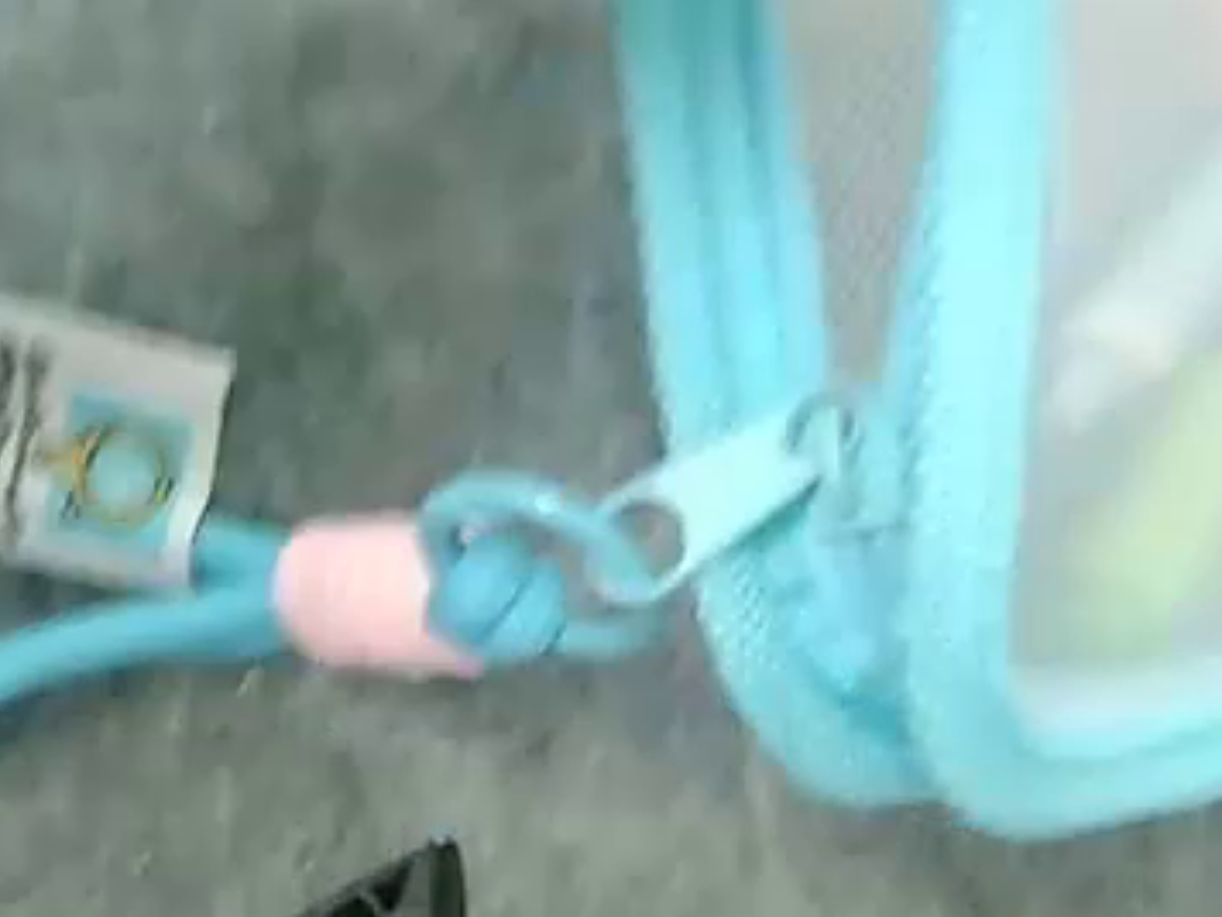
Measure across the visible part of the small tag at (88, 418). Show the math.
Physical size ~ 3.2 cm
Edges: (61, 571), (106, 324)
Size in pixels = sqrt((106 - 61)**2 + (571 - 324)**2) = 251 px
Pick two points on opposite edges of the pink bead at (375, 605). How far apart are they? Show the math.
Physical size ~ 1.9 cm
Edges: (375, 516), (375, 668)
Size in pixels = 668 - 516 = 152 px
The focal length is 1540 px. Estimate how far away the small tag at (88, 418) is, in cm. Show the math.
Distance from the camera = focal length * physical size / size in pixels = 1540 * 3.2 / 251 = 19.6 cm
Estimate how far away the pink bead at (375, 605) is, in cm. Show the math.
Distance from the camera = focal length * physical size / size in pixels = 1540 * 1.9 / 152 = 19.2 cm
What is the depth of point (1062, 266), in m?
0.228
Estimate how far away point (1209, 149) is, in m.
0.237
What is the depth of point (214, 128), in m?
0.202
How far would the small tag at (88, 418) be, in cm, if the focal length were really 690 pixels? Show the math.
Distance from the camera = focal length * physical size / size in pixels = 690 * 3.2 / 251 = 8.8 cm
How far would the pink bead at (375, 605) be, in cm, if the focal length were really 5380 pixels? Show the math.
Distance from the camera = focal length * physical size / size in pixels = 5380 * 1.9 / 152 = 67.2 cm
